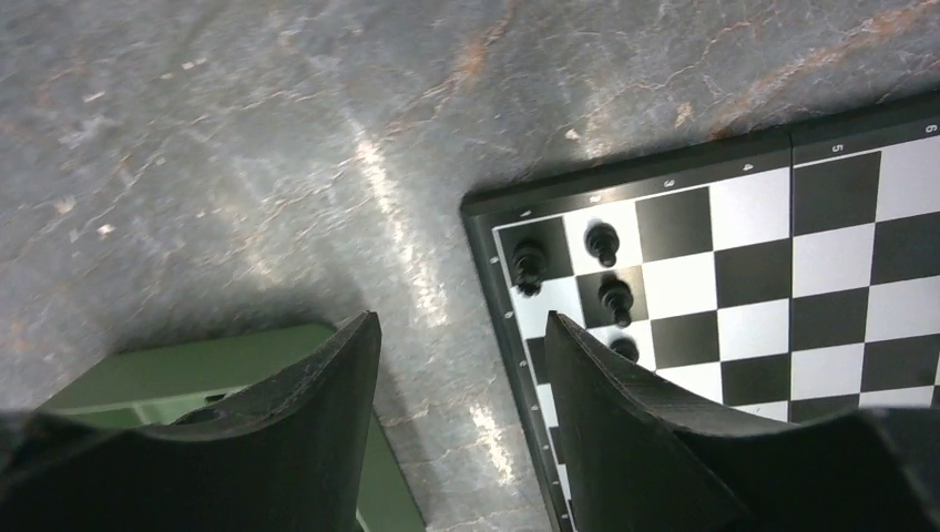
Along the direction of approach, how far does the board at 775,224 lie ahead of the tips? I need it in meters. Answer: Moving straight along its axis, the tool tip reaches the level of the board at 775,224 after 0.064m.
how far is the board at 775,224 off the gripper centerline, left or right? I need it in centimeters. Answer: The left/right displacement of the board at 775,224 relative to the tool tip is 13.7cm to the right.
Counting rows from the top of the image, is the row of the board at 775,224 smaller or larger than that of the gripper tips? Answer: The row number is smaller for the board at 775,224.
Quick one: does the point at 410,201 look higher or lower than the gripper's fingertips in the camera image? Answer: The point at 410,201 is higher in the camera image.
